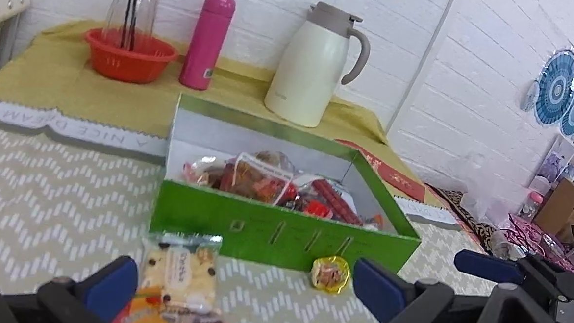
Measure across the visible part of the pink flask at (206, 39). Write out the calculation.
True span ~ 6.2 cm
Opposite edges: (192, 35), (222, 45)
Span in pixels = sqrt((222 - 192)**2 + (45 - 35)**2) = 32 px
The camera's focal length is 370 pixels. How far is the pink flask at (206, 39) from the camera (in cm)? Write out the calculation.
Depth = focal length * true span / span in pixels = 370 * 6.2 / 32 = 71.7 cm
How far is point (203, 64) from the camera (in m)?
0.690
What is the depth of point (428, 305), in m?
0.079
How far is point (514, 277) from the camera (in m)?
0.209
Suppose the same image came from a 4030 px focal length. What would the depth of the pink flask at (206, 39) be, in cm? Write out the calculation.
Depth = focal length * true span / span in pixels = 4030 * 6.2 / 32 = 780.8 cm
